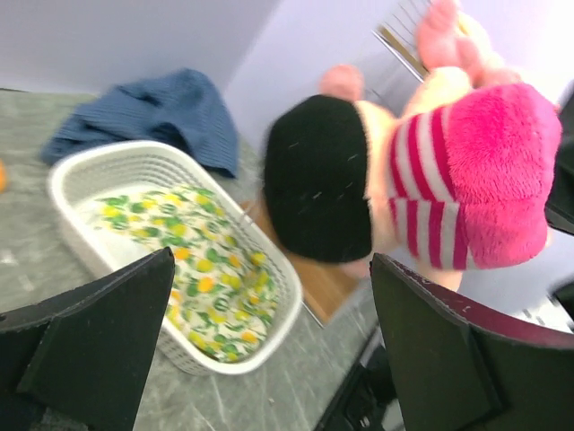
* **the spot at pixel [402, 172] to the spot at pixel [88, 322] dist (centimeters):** 14.3
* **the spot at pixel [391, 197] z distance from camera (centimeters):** 18.0
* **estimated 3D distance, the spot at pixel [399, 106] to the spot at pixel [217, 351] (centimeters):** 62.4
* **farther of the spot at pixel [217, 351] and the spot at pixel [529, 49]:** spot at pixel [529, 49]
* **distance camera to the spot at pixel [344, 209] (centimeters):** 19.2
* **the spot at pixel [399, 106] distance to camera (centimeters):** 75.7
